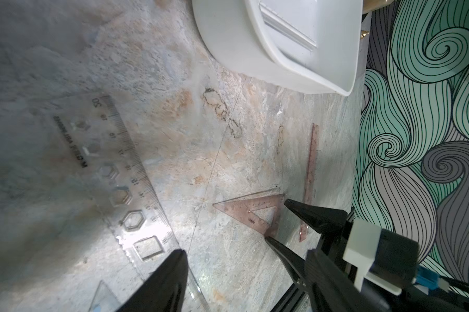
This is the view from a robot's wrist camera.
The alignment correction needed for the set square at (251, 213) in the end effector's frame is 0.6 cm right and 6.4 cm down.
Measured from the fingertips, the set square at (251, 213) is 11.9 cm away.
